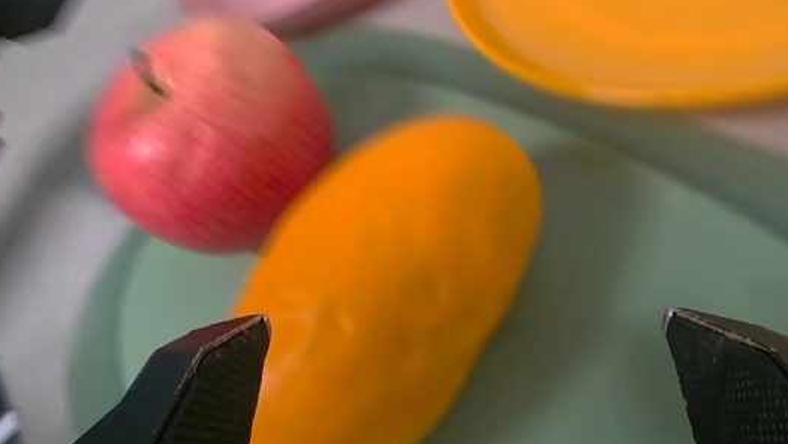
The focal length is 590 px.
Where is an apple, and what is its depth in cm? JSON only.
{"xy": [211, 131], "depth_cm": 17.4}
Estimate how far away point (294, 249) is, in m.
0.14
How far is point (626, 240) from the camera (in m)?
0.16
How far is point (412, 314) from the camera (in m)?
0.13
